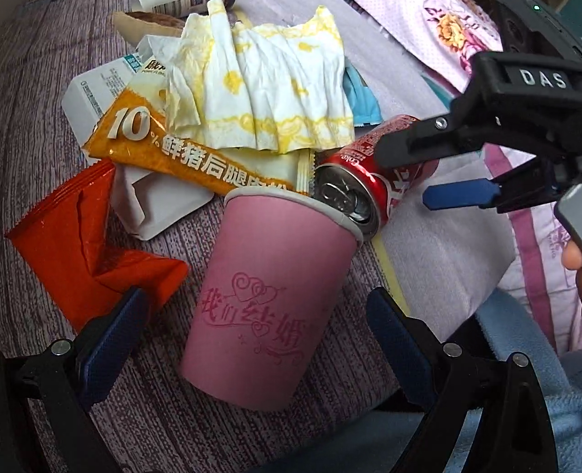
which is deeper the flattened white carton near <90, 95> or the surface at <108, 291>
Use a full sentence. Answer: Between the flattened white carton near <90, 95> and the surface at <108, 291>, the more distant from the lens is the flattened white carton near <90, 95>.
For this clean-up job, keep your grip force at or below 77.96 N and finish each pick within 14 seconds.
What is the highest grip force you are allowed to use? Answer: The highest grip force allowed is 77.96 N.
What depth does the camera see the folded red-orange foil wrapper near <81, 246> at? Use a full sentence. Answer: The folded red-orange foil wrapper near <81, 246> is at a depth of 0.095 meters.
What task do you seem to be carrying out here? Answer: Picking up litter
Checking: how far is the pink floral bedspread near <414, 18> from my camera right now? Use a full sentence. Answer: The pink floral bedspread near <414, 18> appears at a camera distance of 0.510 meters.
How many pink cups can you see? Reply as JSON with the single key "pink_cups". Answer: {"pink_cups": 1}
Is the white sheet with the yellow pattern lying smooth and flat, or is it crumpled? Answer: It is crumpled.
